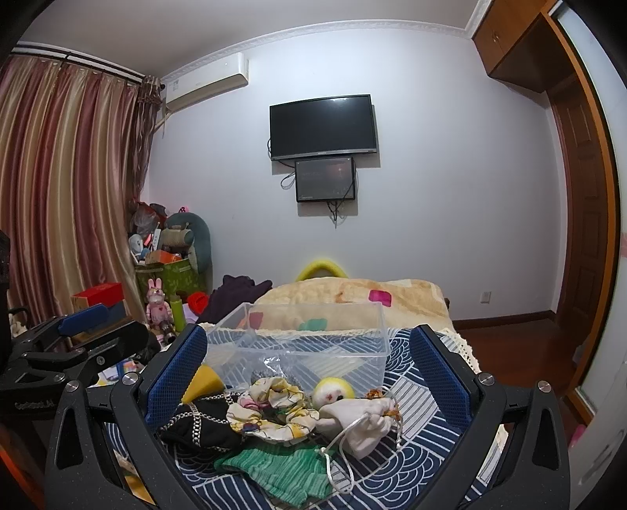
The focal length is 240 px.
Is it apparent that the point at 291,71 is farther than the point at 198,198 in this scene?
No

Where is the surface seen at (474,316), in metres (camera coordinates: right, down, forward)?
(1.315, 0.433, 1.532)

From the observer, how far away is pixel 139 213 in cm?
174.5

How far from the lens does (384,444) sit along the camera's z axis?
0.19 m

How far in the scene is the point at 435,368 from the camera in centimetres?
8.3

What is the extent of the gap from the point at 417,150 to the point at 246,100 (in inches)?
53.49

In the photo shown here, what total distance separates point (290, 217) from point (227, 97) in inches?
47.45

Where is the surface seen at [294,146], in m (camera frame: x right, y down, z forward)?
(-0.083, -0.780, 1.533)

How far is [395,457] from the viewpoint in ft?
0.55

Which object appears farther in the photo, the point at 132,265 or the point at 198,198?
the point at 198,198

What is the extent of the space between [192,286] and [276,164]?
3.653 feet

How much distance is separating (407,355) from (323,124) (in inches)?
61.40

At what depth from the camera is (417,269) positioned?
1.57 meters

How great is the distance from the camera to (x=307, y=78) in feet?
4.79

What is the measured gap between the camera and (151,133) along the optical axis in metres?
1.77

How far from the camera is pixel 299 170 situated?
1.55 metres

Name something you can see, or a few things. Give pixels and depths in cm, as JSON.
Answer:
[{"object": "white drawstring pouch", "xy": [361, 424], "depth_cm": 16.0}, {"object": "yellow-white ball", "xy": [334, 389], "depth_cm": 23.5}]

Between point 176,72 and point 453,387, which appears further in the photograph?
point 176,72
